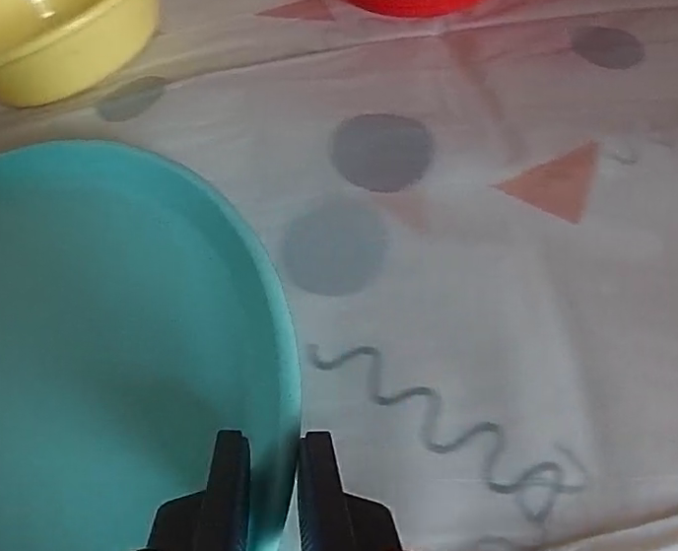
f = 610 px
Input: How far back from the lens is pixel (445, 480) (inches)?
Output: 5.0 in
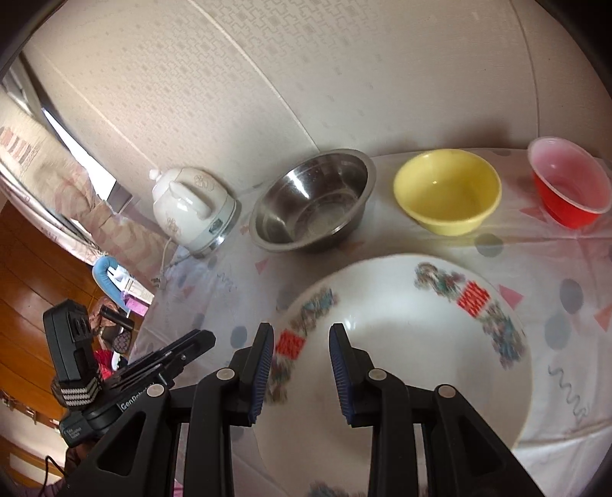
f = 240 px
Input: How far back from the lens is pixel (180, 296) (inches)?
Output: 16.8 in
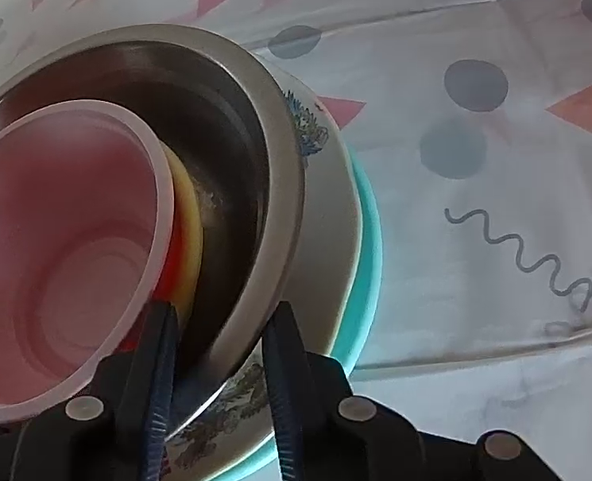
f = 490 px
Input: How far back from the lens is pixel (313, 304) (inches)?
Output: 5.5 in
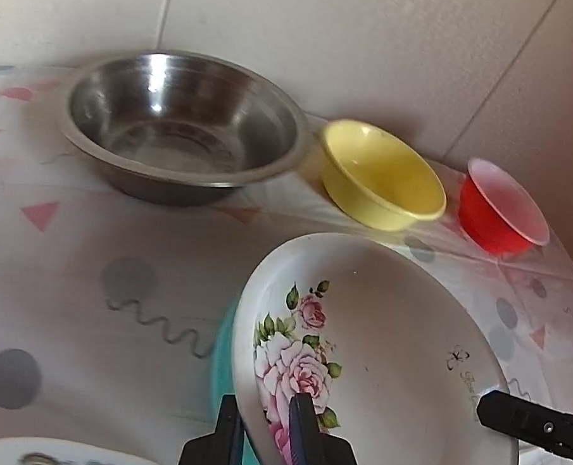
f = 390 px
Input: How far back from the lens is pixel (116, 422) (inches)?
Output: 5.9 in
